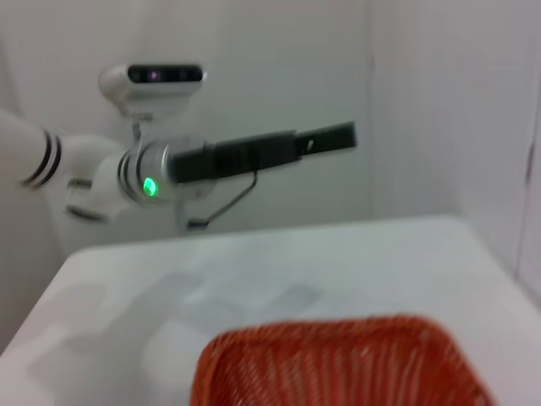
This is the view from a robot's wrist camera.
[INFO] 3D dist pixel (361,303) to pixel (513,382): 0.189 meters
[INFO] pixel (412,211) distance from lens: 0.948 meters
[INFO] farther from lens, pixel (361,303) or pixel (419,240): pixel (419,240)
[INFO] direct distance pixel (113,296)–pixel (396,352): 0.419 meters
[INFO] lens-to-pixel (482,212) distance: 0.701 meters
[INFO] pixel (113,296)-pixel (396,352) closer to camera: pixel (396,352)
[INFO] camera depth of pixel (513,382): 0.472 meters
